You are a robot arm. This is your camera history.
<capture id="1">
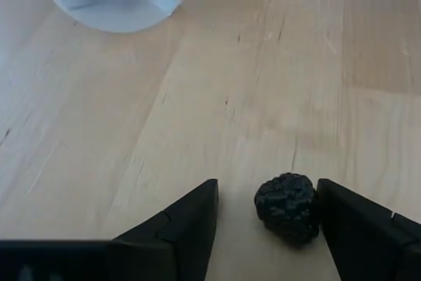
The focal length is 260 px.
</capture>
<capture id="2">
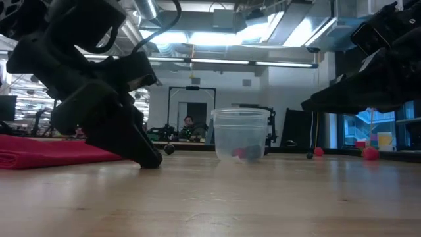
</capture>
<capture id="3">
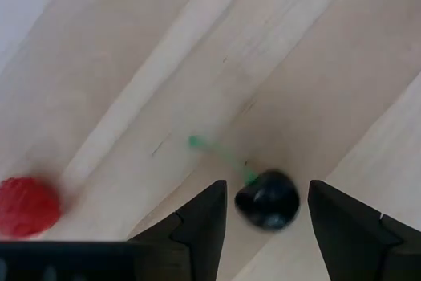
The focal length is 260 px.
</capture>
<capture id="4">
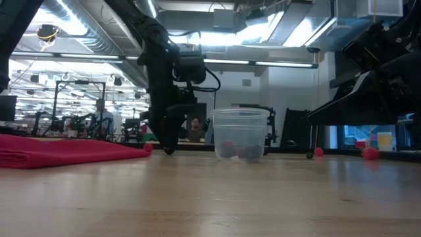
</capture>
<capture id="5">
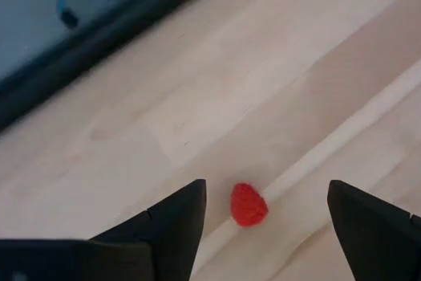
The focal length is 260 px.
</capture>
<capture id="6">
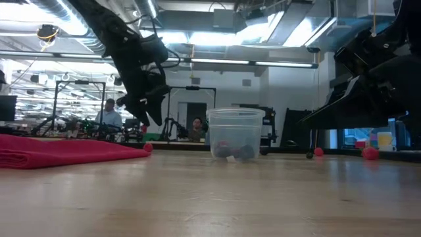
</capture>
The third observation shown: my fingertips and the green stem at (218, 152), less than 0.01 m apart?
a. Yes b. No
b.
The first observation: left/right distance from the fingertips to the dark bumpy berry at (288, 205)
0.007 m right
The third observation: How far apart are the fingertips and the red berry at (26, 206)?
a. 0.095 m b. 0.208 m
a.
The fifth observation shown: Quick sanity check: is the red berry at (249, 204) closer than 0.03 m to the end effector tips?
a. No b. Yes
a.
